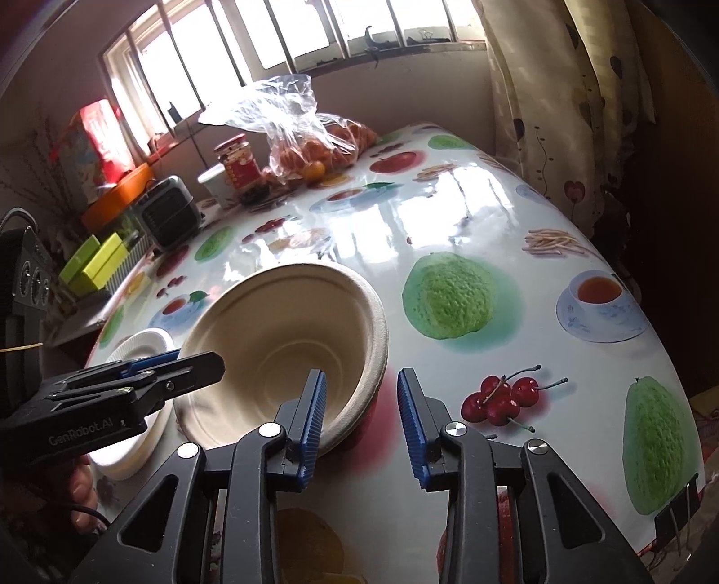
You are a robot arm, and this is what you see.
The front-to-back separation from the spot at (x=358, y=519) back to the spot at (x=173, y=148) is 485 mm.
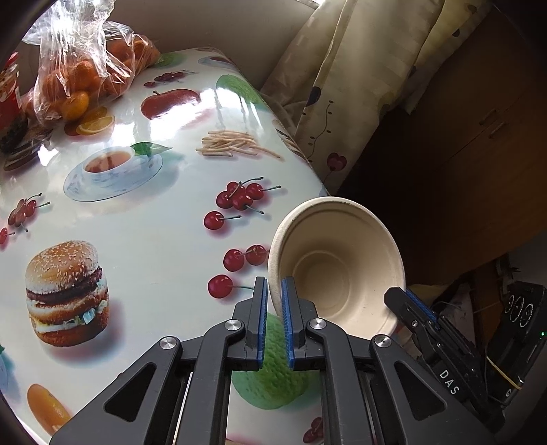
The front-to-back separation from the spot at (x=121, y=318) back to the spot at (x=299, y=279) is 67 mm.
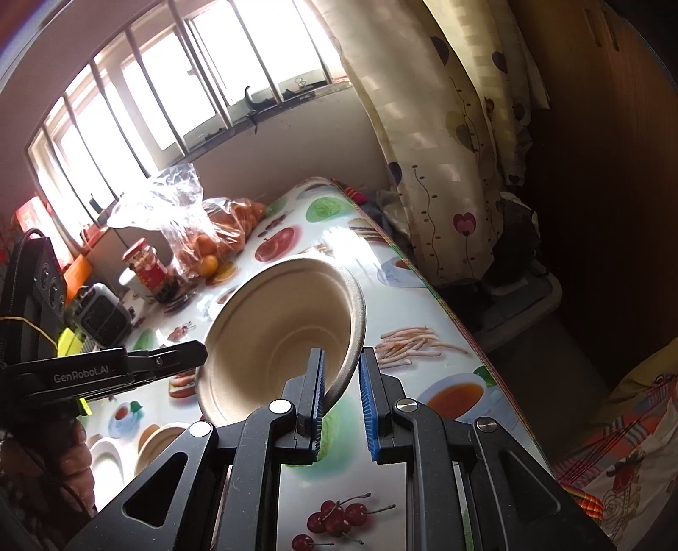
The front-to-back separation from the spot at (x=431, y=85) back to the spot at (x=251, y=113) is 234 mm.
